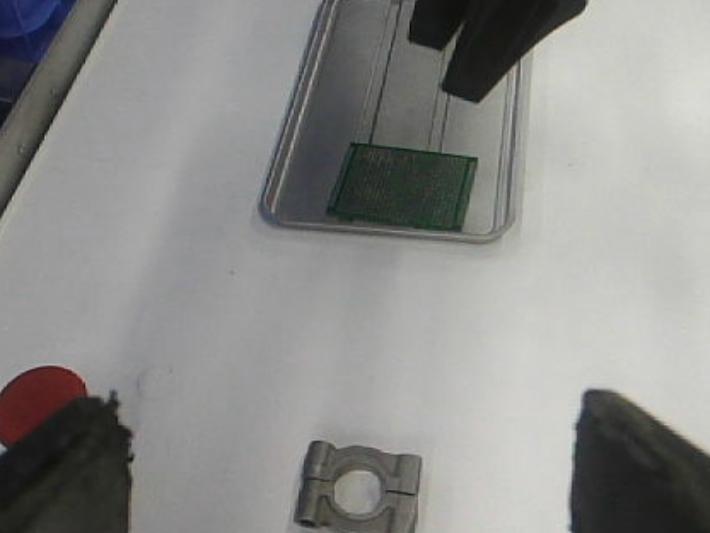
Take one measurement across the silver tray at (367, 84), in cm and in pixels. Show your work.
Real size ≈ 15.0 cm
Edge pixels: (290, 99), (525, 118)
Size in pixels = √((525 - 290)² + (118 - 99)²) = 236 px
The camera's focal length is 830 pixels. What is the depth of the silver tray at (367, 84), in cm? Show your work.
Depth = focal length · real size / size in pixels = 830 · 15.0 / 236 = 52.8 cm
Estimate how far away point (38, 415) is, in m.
0.338
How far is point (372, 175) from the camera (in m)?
0.504
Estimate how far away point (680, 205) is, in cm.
47.3
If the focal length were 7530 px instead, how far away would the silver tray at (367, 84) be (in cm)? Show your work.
Depth = focal length · real size / size in pixels = 7530 · 15.0 / 236 = 478.6 cm
